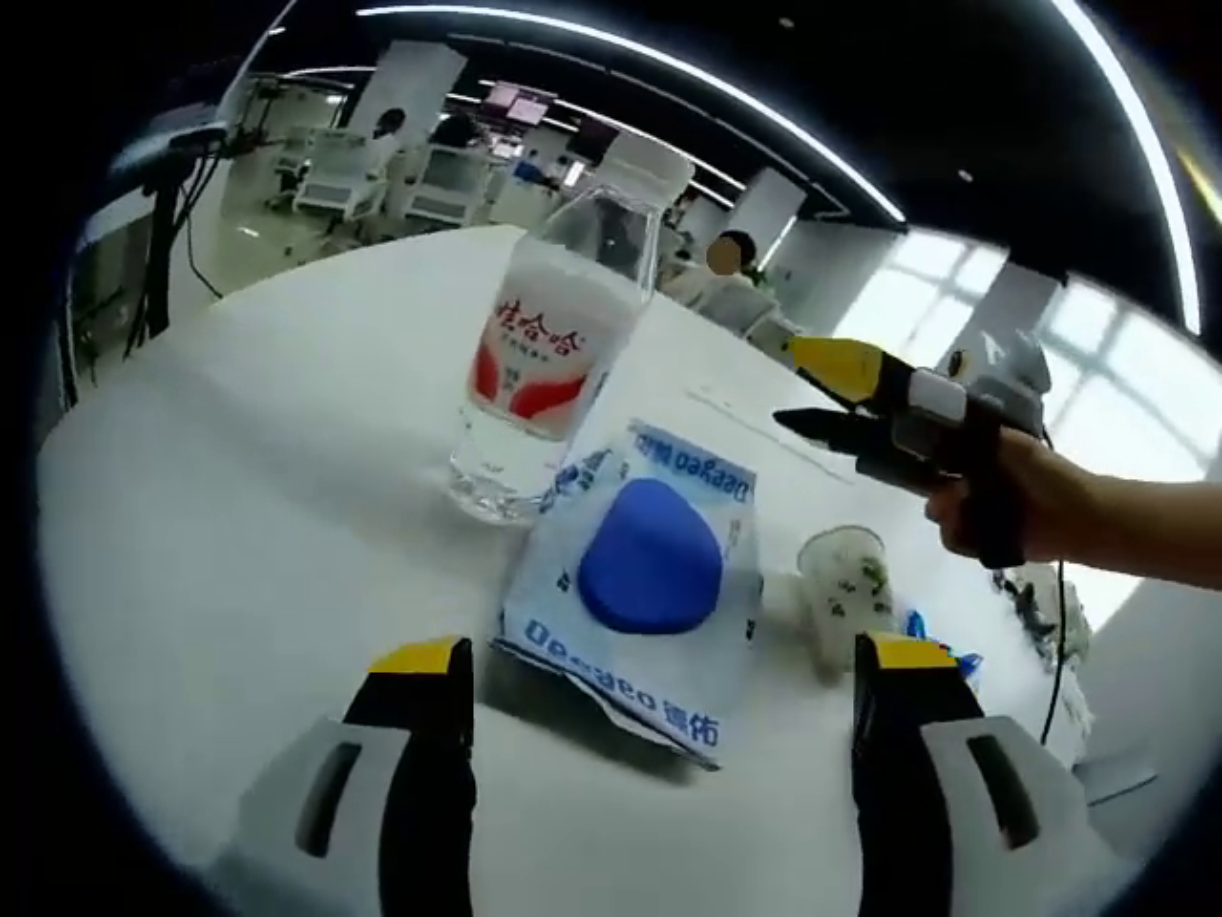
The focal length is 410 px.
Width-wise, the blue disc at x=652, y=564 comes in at 0.07 meters.
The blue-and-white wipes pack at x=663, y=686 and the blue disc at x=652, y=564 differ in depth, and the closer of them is the blue-and-white wipes pack.
